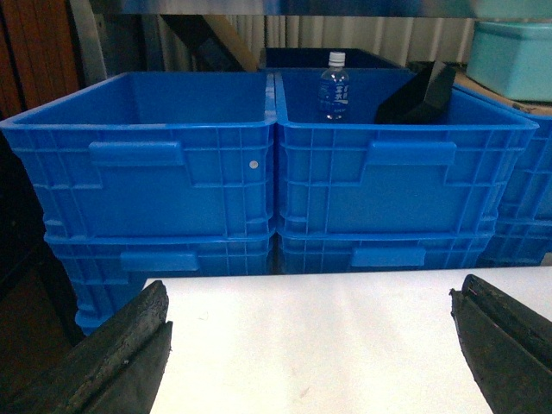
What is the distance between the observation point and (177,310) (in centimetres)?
43.1

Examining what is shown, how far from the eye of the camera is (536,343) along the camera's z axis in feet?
0.241

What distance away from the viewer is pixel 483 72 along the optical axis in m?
0.632

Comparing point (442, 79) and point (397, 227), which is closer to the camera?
point (397, 227)

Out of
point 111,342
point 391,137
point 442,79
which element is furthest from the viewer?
point 442,79

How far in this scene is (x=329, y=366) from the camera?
367 millimetres

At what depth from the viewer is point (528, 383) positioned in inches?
2.93

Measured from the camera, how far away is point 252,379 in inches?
13.85

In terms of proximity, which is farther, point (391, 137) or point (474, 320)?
point (391, 137)

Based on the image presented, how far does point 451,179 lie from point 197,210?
32.6 centimetres

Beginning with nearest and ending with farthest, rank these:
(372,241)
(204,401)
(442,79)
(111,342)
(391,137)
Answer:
1. (111,342)
2. (204,401)
3. (391,137)
4. (372,241)
5. (442,79)

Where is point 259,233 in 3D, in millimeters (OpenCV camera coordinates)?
(-33, 23, 470)

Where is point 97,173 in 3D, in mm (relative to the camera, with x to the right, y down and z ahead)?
(-219, -51, 408)

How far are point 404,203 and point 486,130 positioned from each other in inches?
4.93

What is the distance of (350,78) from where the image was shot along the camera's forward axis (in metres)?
0.752

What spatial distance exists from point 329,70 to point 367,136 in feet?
1.118

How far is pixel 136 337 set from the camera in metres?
0.082

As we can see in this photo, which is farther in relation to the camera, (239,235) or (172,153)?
(239,235)

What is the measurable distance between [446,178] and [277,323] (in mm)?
278

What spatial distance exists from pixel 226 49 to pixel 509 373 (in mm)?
1220

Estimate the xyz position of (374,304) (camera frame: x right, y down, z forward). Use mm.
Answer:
(115, 112, 442)

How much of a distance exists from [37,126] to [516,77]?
0.642 metres

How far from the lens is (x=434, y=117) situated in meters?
0.610
